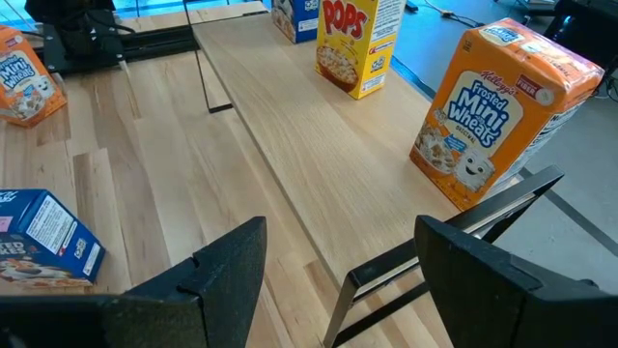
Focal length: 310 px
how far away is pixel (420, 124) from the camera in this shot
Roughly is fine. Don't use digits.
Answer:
thirty-two centimetres
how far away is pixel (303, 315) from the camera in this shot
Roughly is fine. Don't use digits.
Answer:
thirty-three centimetres
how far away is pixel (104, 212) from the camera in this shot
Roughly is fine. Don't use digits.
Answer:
thirty-nine centimetres
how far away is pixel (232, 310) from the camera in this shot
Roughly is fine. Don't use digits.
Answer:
seven centimetres
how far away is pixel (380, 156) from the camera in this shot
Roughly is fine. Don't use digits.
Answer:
twenty-nine centimetres
